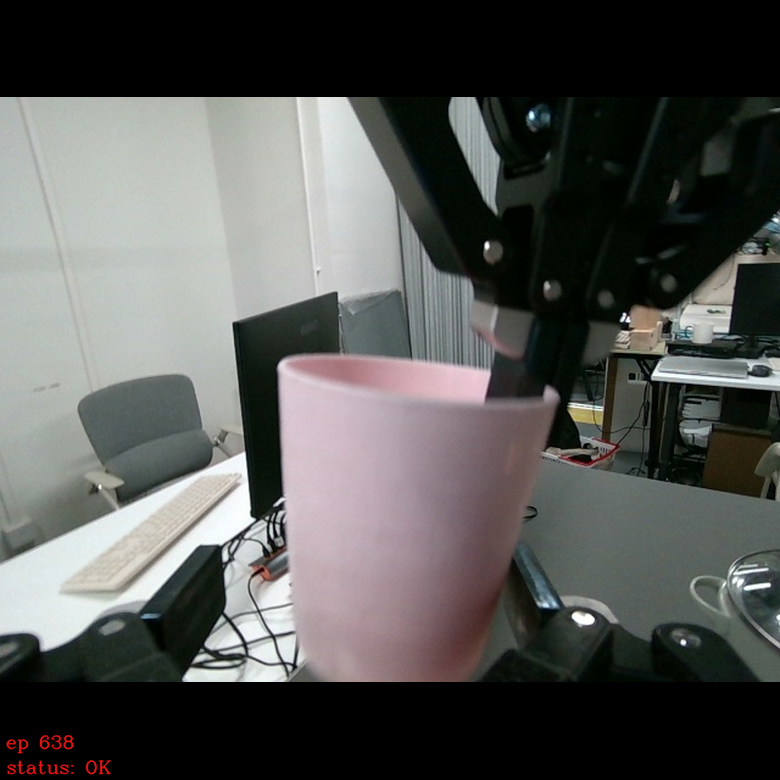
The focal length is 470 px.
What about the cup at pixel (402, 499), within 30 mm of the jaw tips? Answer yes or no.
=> No.
